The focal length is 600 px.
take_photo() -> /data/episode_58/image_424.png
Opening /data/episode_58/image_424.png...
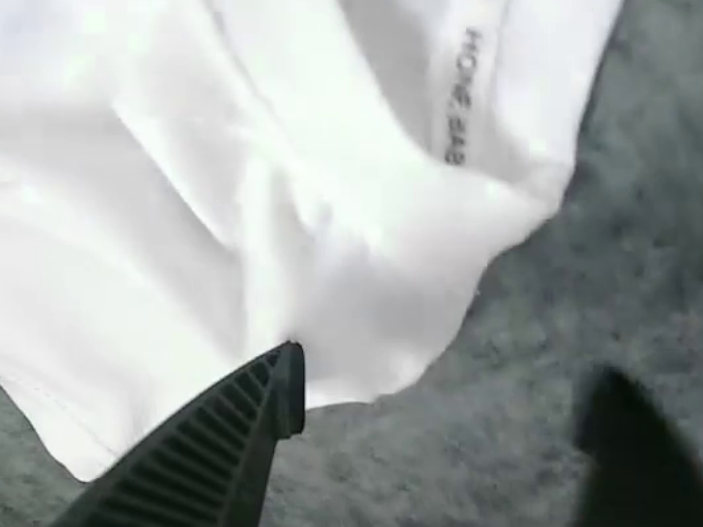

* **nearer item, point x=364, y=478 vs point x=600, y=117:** Point x=600, y=117
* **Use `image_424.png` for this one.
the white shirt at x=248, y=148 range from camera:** 0.121 metres
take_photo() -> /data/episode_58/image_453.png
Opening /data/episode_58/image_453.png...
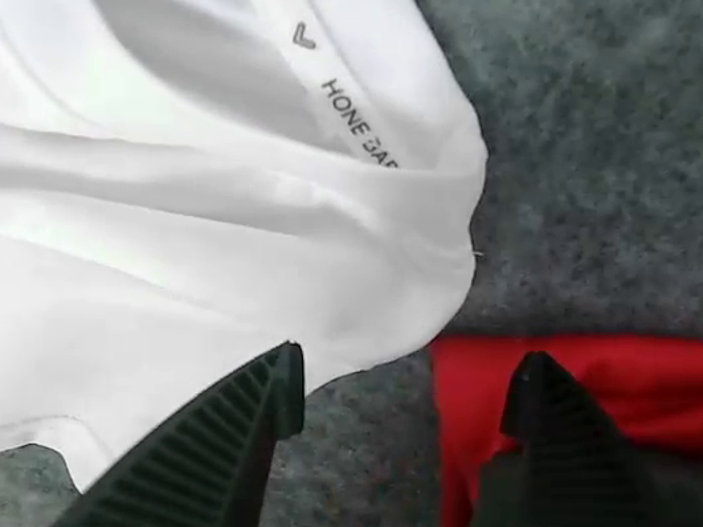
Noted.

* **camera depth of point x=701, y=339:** 0.155 metres
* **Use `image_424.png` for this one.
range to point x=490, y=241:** 0.125 metres
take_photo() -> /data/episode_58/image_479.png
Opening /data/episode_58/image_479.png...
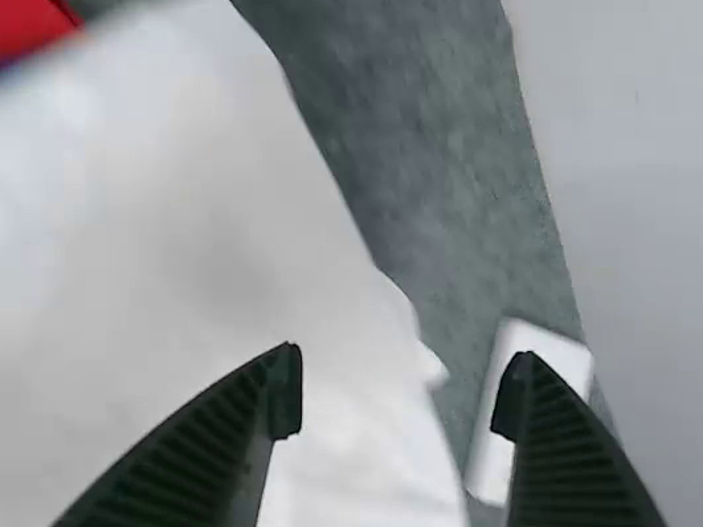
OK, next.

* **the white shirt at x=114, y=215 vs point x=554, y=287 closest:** The white shirt at x=114, y=215
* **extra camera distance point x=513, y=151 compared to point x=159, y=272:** 0.103 metres
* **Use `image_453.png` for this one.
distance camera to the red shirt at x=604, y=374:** 0.148 metres
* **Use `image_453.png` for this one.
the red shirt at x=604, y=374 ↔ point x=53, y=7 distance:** 0.152 metres
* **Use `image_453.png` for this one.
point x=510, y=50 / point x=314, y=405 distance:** 0.108 metres
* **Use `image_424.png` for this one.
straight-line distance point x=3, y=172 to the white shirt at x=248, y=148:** 0.061 metres
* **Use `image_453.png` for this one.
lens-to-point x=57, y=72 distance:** 0.133 metres
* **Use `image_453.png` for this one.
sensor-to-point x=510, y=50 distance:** 0.127 metres
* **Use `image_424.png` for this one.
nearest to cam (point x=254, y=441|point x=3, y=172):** Point x=254, y=441
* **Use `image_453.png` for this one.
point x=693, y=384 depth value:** 0.152 metres
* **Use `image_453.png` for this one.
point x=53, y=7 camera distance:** 0.128 metres
